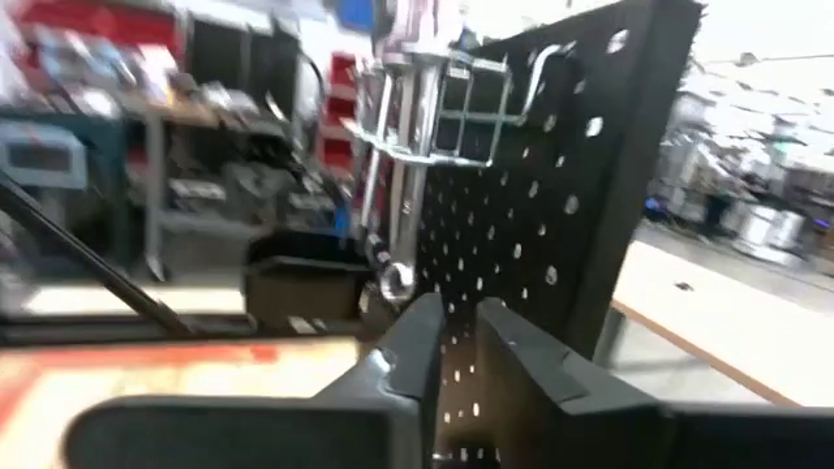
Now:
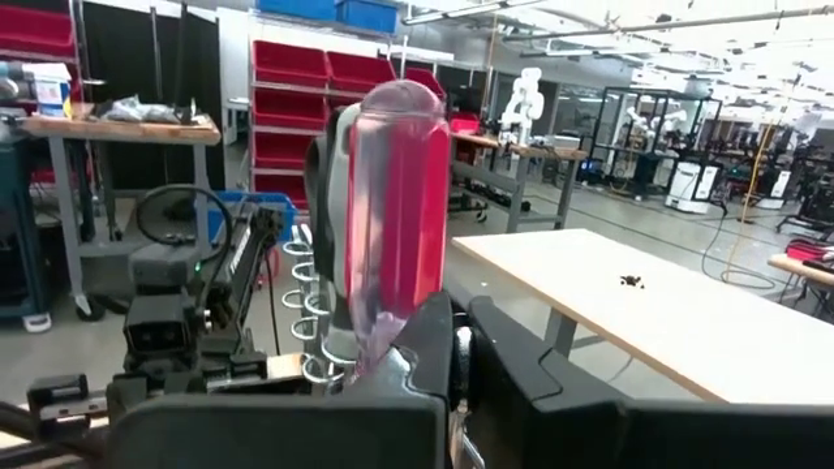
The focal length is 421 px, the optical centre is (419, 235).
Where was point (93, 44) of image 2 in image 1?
[194, 58]
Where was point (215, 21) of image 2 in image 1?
[301, 37]
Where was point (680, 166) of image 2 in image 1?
[757, 210]
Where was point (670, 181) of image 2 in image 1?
[744, 225]
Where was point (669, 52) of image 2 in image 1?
[749, 91]
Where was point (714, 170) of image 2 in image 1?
[797, 218]
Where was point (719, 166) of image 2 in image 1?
[804, 214]
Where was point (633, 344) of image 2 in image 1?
[680, 337]
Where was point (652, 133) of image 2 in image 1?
[726, 174]
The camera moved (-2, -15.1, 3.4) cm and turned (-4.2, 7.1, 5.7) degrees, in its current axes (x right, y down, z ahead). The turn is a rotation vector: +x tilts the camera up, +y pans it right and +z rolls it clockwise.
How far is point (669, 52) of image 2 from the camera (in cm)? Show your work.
Same point in image 1: (749, 91)
Lens distortion: small
With the camera's turn undone = (749, 91) rotated by (4.2, -7.1, -5.7) degrees = (664, 41)
Shift in y = 41 - 52 = -11 px
Pixels from centre = 41 - 235 = -194 px
Depth = (focal length * move down - pixels from centre * move ahead) / shift = (421 * (-15.1) - (-194) * 3.4) / (-11) = (-6357.1 - (-659.6)) / (-11) = -5697.5 / (-11) = 518.0 cm
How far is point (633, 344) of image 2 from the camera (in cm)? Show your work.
Same point in image 1: (680, 337)
Lens distortion: small
With the camera's turn undone = (680, 337) rotated by (4.2, -7.1, -5.7) degrees = (617, 278)
Shift in y = 278 - 344 = -66 px
Pixels from centre = 278 - 235 = 43 px
Depth = (focal length * move down - pixels from centre * move ahead) / shift = (421 * (-15.1) - 43 * 3.4) / (-66) = (-6357.1 - 146.2) / (-66) = -6503.3 / (-66) = 98.5 cm
